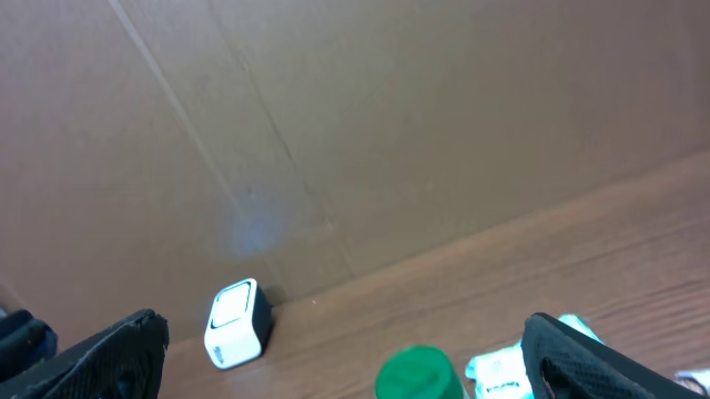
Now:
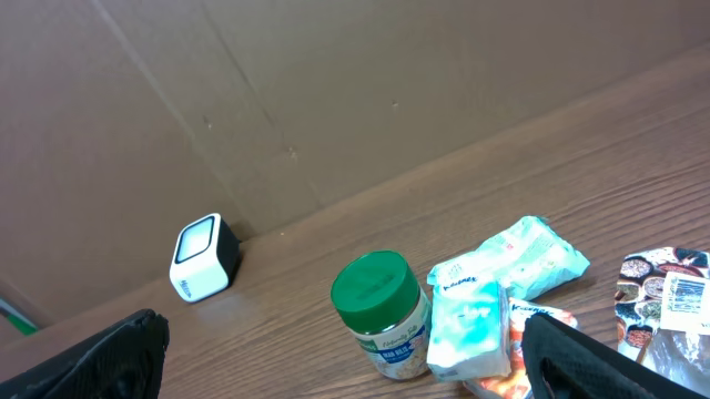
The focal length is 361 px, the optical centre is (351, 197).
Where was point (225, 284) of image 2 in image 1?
[258, 352]
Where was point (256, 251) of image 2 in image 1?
[289, 318]
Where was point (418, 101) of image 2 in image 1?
[452, 181]
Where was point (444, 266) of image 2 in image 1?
[483, 360]
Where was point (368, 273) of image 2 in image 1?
[412, 370]
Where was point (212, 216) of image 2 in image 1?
[248, 282]
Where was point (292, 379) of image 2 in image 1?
out of view
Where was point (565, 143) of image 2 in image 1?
[599, 232]
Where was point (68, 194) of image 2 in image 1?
[116, 251]
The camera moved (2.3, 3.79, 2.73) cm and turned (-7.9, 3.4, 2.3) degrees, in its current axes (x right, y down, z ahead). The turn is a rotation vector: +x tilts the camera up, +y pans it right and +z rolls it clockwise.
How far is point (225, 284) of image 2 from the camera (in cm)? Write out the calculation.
Match in image 1: (258, 352)
Lens distortion: small
With the camera's turn undone = (258, 352) rotated by (7.9, -3.4, -2.3) degrees = (245, 302)
Disparity in x = 245 - 225 = 20 px
Pixels from centre = 245 - 351 = -106 px
Depth = (focal length * move right - pixels from centre * move ahead) / disparity = (361 * 2.3 - (-106) * 2.73) / 20 = (830.3 - (-289.38)) / 20 = 1119.68 / 20 = 56.0 cm
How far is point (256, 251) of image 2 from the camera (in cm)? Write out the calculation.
Match in image 1: (289, 318)
Lens distortion: small
With the camera's turn undone = (289, 318) rotated by (7.9, -3.4, -2.3) degrees = (273, 269)
Disparity in y = 269 - 251 = 18 px
Pixels from centre = 269 - 197 = 72 px
Depth = (focal length * move down - pixels from centre * move ahead) / disparity = (361 * 3.79 - 72 * 2.73) / 18 = (1368.19 - 196.56) / 18 = 1171.63 / 18 = 65.1 cm
